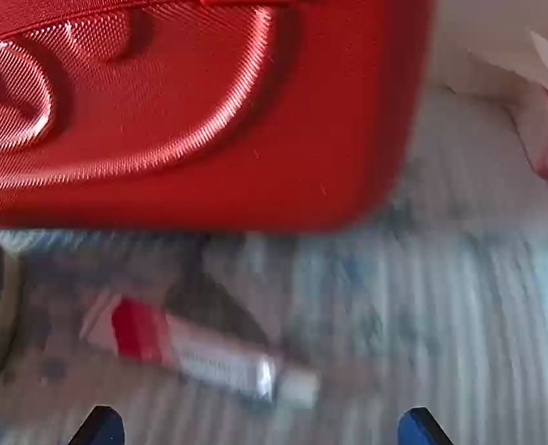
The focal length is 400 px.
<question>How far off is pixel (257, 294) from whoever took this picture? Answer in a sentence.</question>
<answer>The range from the camera to pixel (257, 294) is 15.9 centimeters.</answer>
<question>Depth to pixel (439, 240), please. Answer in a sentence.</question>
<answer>Seen from the camera, pixel (439, 240) lies at a depth of 17.8 centimeters.</answer>
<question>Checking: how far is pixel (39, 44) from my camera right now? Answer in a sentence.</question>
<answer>The distance from the camera to pixel (39, 44) is 9.7 centimeters.</answer>
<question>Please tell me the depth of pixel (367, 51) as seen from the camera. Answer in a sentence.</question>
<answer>Pixel (367, 51) is at a depth of 10.0 centimeters.</answer>
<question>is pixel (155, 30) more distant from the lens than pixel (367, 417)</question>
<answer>no</answer>
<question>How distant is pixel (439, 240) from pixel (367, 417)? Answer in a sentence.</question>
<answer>The distance of pixel (367, 417) from pixel (439, 240) is about 9.2 centimeters.</answer>
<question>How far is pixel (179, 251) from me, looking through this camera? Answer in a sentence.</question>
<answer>The distance from the camera to pixel (179, 251) is 17.5 centimeters.</answer>
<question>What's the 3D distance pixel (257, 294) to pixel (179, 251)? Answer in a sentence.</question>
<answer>The actual distance between pixel (257, 294) and pixel (179, 251) is close to 4.2 centimeters.</answer>
